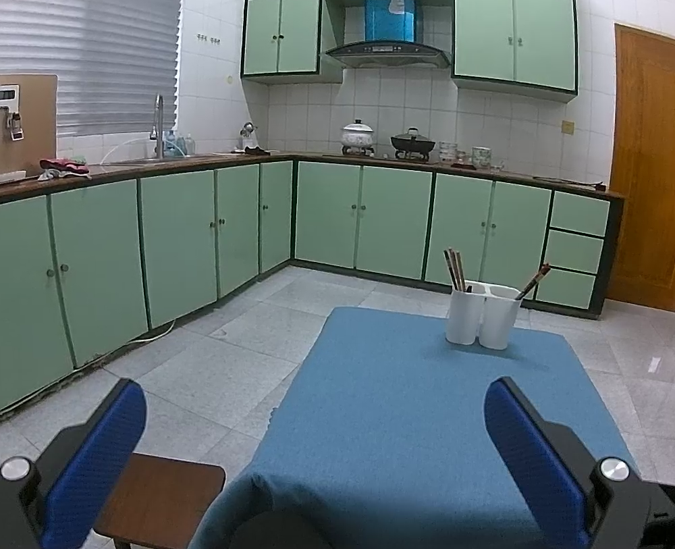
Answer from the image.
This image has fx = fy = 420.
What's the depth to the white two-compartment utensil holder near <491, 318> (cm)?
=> 84.3 centimetres
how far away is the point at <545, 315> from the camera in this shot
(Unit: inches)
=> 92.9 inches
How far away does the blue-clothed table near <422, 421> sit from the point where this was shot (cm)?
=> 62.4 centimetres
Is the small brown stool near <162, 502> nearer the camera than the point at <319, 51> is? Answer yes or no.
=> yes
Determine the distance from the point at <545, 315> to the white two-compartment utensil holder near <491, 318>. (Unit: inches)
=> 71.2 inches
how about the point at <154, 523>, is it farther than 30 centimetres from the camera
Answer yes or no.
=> yes
